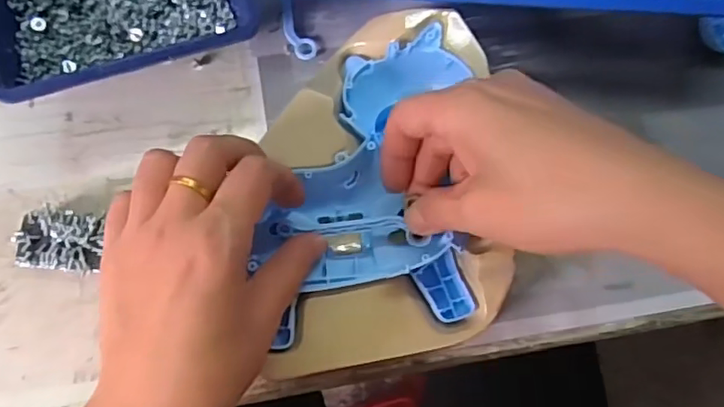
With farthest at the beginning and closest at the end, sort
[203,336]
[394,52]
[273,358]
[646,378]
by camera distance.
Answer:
[646,378], [394,52], [273,358], [203,336]

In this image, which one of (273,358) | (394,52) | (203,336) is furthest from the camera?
(394,52)

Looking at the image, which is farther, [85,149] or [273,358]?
[85,149]

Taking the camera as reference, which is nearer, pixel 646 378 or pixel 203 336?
pixel 203 336

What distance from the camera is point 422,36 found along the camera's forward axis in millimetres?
318

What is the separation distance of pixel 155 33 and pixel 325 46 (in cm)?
10.1

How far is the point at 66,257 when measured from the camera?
0.32m

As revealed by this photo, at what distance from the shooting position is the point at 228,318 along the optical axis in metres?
0.23

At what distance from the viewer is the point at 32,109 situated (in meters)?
0.34

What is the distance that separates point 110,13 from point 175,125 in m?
0.07

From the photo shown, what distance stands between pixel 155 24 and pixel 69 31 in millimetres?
47

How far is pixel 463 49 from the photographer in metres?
0.32

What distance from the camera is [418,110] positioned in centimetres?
25.5

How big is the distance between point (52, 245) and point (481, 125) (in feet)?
0.78

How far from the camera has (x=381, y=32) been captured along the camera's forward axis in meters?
0.33

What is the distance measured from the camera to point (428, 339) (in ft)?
1.00

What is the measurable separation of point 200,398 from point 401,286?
0.394 feet

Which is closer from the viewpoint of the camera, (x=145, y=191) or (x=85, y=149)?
(x=145, y=191)

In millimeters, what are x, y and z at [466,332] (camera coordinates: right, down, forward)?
(55, 68, 304)

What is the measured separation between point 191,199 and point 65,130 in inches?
5.98

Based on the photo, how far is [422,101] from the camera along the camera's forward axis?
0.25 metres

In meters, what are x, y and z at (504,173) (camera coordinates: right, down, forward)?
(0.056, -0.012, 0.225)

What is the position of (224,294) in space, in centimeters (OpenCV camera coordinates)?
(-5.5, 3.6, 22.9)
